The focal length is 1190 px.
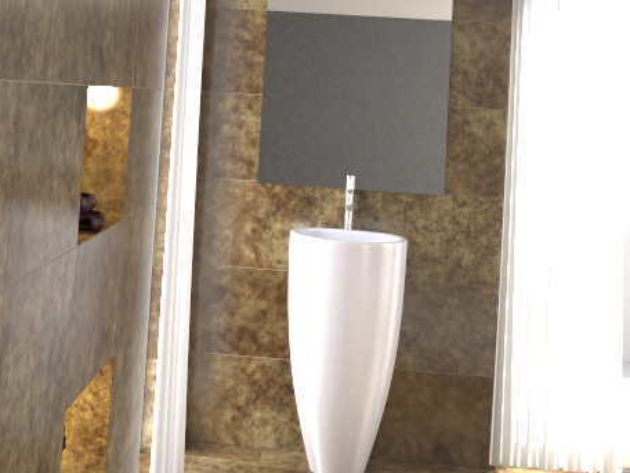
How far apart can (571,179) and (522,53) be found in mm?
542

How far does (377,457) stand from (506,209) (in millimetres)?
1125

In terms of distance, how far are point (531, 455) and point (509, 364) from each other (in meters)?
0.36

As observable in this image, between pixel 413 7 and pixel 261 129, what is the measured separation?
812 millimetres

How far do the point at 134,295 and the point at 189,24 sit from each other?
99cm

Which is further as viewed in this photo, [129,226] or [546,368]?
[546,368]

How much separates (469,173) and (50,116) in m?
2.95

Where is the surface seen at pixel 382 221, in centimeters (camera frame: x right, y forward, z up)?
(27, 505, 7)

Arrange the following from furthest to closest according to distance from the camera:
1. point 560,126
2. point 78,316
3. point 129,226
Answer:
point 560,126, point 129,226, point 78,316

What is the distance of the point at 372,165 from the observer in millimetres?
5017

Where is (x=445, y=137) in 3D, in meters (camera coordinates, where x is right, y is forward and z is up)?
(0.54, 5.00, 0.41)

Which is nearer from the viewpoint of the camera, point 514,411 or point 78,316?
point 78,316

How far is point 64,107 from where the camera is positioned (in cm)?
242

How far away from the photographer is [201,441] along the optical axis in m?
5.16

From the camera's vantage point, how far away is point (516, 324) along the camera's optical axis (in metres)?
5.06

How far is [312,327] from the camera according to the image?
4.70 m

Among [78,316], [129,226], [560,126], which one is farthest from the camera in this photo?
[560,126]

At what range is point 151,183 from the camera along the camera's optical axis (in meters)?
3.72

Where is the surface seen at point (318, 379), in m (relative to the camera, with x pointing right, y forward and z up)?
(0.01, 4.73, -0.52)

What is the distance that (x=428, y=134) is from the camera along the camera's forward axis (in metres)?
5.00

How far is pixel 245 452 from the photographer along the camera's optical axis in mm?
5067

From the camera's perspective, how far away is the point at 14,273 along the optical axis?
2.15m
